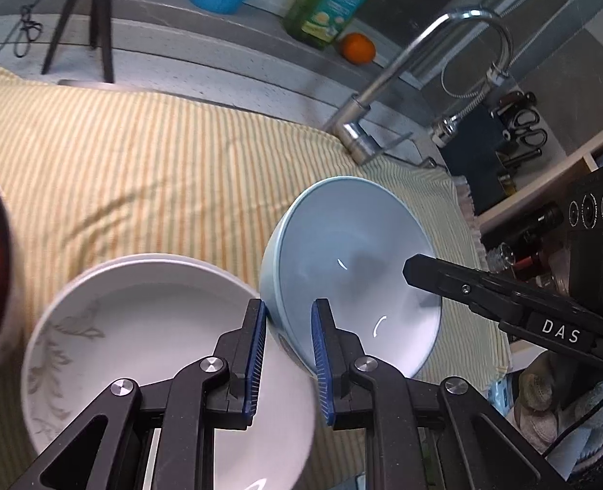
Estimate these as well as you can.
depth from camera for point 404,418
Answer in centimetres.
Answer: Maybe 5.9cm.
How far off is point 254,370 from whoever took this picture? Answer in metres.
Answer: 0.082m or so.
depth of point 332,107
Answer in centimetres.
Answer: 53.3cm.
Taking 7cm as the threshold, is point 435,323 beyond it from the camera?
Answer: yep
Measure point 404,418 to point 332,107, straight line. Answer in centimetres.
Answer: 56.6cm
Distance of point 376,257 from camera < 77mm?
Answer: nope
